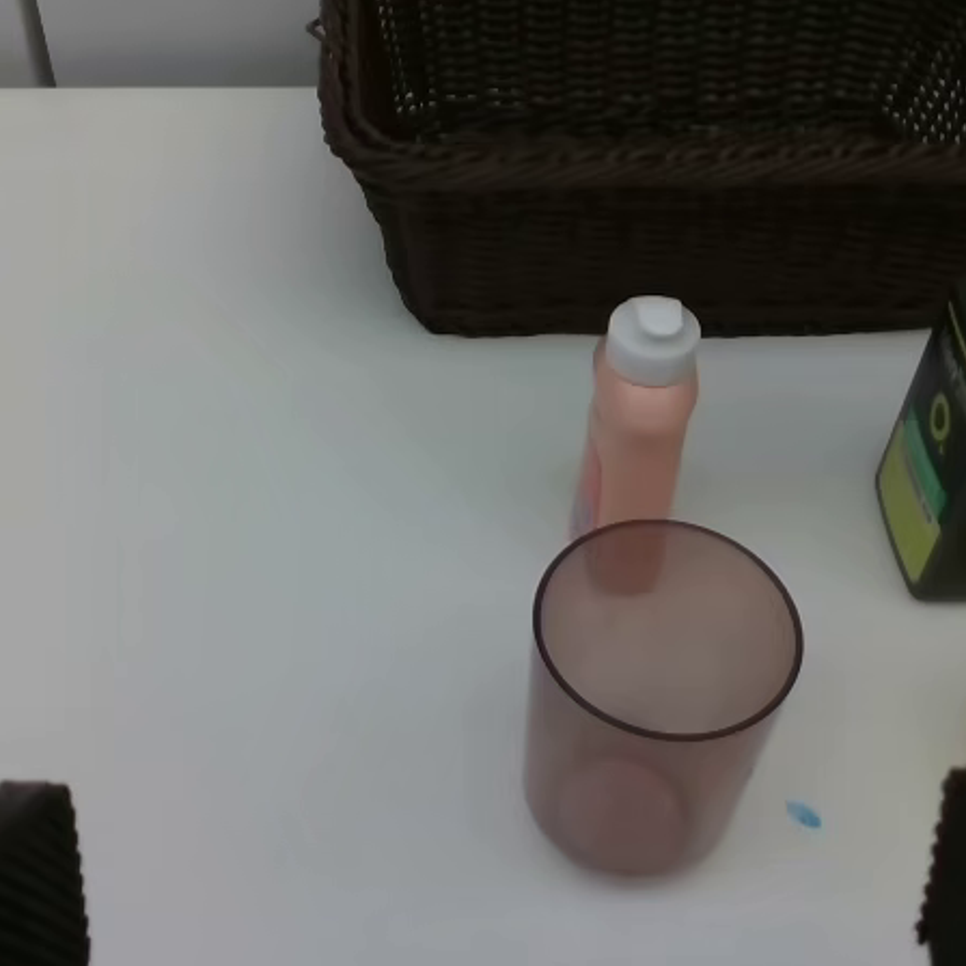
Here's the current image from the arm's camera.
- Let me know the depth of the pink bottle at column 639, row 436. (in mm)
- ~402 mm
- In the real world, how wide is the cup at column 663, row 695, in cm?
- ~6.5 cm
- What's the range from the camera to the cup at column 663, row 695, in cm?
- ~37.8 cm
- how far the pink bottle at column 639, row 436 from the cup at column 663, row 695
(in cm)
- ~8.0 cm
